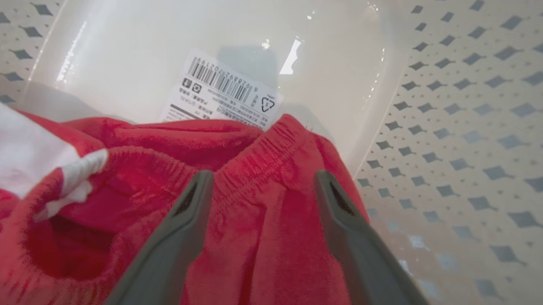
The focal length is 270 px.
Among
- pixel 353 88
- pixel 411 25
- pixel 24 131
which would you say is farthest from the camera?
pixel 353 88

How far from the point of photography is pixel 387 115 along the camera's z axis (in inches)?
6.21

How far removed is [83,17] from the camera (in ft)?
0.482

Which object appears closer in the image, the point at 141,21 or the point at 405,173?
the point at 405,173

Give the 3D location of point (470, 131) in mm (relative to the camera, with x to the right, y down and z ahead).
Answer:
(80, -8, 108)

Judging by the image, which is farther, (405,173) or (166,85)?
(166,85)

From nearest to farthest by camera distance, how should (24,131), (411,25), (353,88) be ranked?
(24,131)
(411,25)
(353,88)

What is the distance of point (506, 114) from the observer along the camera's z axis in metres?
0.096

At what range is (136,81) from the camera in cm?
16.0

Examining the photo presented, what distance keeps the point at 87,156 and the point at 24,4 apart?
0.079 m

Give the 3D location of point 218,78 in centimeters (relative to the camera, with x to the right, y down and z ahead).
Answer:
(-3.2, -4.4, 16.4)

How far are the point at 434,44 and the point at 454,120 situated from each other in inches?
1.78

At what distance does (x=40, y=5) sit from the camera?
13.0 cm

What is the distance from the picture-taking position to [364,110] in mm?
170

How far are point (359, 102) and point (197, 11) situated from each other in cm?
11.0

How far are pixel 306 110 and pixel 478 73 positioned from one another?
0.288 feet

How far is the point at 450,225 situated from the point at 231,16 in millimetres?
153

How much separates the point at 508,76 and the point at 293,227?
10.6cm

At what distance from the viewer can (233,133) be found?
0.493ft

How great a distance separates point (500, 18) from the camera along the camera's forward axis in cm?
10.4

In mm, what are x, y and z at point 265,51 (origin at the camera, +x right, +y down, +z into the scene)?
(-4, -60, 164)

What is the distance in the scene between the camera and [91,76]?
0.512 feet

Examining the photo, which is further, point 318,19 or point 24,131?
point 318,19
